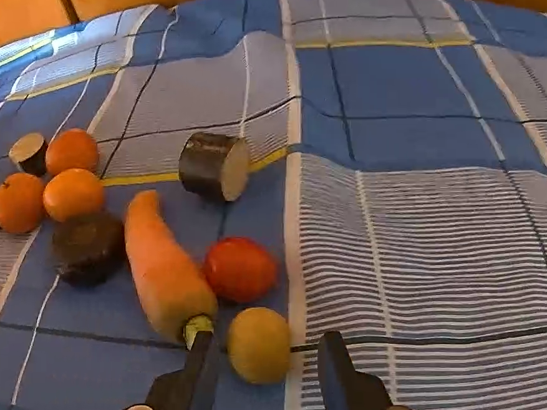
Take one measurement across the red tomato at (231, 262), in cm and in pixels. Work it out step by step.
Physical span: about 3.0 cm
Endpoints: (213, 244), (263, 294)
Span in the image = sqrt((263 - 213)^2 + (294 - 244)^2) = 71 px
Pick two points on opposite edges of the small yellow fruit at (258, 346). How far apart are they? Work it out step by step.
Physical span: about 2.9 cm
Endpoints: (258, 307), (258, 383)
Span in the image = 383 - 307 = 76 px
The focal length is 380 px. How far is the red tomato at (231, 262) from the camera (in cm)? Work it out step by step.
Depth = focal length * physical span / span in the image = 380 * 3.0 / 71 = 16.1 cm
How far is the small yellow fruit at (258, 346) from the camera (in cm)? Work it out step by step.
Depth = focal length * physical span / span in the image = 380 * 2.9 / 76 = 14.5 cm
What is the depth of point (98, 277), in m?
0.182
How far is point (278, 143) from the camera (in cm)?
21.6
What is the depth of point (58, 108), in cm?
31.8
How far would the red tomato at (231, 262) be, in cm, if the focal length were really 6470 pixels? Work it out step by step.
Depth = focal length * physical span / span in the image = 6470 * 3.0 / 71 = 273.4 cm
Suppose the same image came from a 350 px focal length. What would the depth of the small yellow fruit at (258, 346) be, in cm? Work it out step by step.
Depth = focal length * physical span / span in the image = 350 * 2.9 / 76 = 13.4 cm
